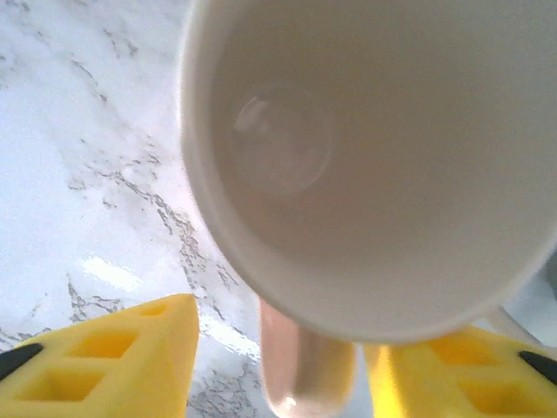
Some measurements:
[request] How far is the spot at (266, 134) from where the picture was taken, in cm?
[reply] About 14.4 cm
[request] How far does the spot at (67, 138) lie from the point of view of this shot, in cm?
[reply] About 14.2 cm
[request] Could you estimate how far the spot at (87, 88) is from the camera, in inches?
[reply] About 5.5 in
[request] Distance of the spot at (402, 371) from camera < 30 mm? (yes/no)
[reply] No
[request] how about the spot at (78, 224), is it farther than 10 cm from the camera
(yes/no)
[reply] Yes
